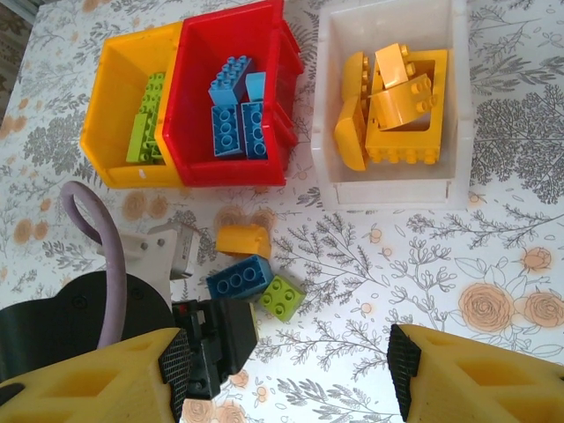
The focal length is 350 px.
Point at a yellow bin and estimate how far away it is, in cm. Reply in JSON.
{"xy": [110, 115], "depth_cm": 42.2}
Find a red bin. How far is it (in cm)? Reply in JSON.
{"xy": [234, 167], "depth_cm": 35.0}
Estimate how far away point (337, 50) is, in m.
0.328
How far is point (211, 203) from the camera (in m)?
0.404
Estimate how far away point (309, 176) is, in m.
0.366
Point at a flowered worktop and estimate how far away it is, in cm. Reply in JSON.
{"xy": [493, 229], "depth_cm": 29.2}
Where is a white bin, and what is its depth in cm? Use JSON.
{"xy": [397, 189], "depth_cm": 28.8}
